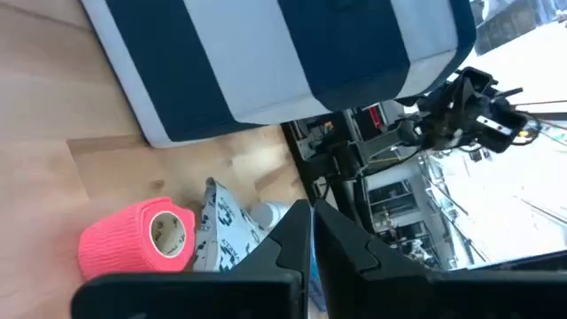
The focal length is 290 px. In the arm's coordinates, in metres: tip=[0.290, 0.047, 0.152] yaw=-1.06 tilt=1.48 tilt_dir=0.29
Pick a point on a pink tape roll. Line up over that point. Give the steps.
Pink tape roll: pixel (140, 240)
Spot straight below the gripper: (14, 305)
Error right in the picture ≈ 0.010 m
Error up in the picture ≈ 0.031 m
Picture right, in the arm's axes = (cos(yaw), sin(yaw)) = (cos(-1.06), sin(-1.06)) = (0.489, -0.872)
Picture up, in the arm's axes = (-sin(yaw), cos(yaw)) = (0.872, 0.489)
Move = error right × picture right + error up × picture up = 0.010 × (0.489, -0.872) + 0.031 × (0.872, 0.489) = (0.032, 0.006) m
Goal = tip + move = (0.290, 0.047) + (0.032, 0.006) = (0.322, 0.053) m
Distance to move = √(0.032² + 0.006²) = 0.033 m
Lined up before moving (within 0.02 m)? 0.033 ≥ 0.02, so no
